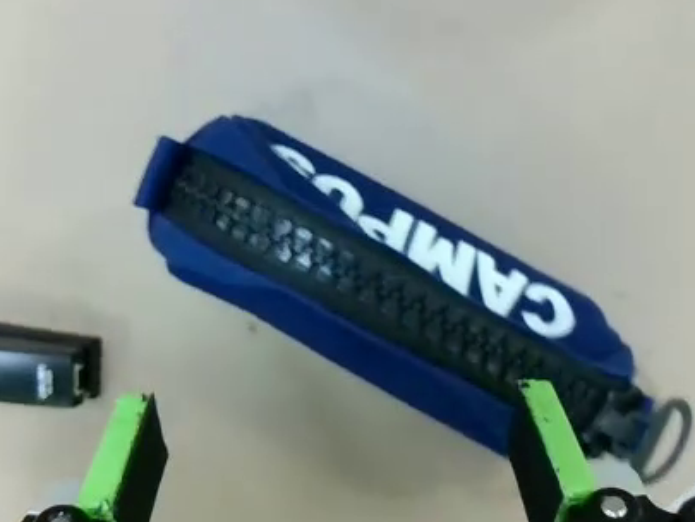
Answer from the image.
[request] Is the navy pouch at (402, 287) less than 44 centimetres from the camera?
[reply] yes
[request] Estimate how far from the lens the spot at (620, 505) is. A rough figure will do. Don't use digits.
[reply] nine centimetres
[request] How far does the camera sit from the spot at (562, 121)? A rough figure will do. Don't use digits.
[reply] twenty-nine centimetres
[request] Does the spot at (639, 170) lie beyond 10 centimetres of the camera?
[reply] yes
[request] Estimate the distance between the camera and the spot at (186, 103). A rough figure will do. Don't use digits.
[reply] twenty-nine centimetres
